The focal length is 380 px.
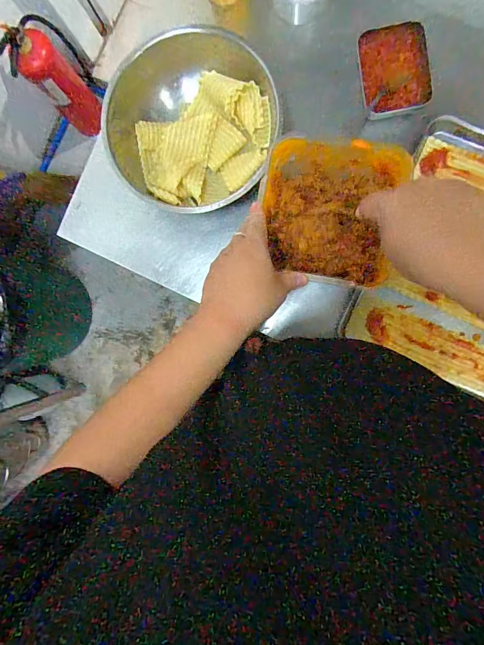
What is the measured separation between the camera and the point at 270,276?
399 mm

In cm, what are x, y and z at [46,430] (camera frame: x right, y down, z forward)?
(-65.6, 36.2, 126.3)

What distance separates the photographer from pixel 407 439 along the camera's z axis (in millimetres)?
341

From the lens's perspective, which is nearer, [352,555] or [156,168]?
[352,555]

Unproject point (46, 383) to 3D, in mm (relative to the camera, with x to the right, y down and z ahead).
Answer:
(-658, 205, 1264)

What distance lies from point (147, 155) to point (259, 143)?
0.184 meters

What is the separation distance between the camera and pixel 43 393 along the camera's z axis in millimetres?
1239

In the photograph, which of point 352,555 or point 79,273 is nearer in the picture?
point 352,555

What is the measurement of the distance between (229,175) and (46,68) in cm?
78.7

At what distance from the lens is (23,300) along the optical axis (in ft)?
3.852

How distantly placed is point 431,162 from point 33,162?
119.0cm

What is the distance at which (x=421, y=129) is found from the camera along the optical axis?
1.900ft

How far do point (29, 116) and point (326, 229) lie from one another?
3.764 feet

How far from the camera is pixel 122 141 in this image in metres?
0.605

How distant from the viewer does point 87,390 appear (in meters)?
1.370

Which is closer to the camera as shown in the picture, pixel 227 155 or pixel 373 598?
pixel 373 598

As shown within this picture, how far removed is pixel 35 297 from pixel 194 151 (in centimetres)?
86.6

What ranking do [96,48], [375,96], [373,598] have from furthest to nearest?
[96,48]
[375,96]
[373,598]

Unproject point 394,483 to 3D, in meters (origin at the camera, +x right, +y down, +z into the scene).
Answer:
(0.136, 0.144, 0.335)

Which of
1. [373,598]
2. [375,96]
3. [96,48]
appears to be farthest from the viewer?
[96,48]

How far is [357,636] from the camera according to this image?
299 millimetres

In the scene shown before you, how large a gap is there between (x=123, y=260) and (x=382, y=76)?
19.95 inches

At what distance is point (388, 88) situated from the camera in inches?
22.54
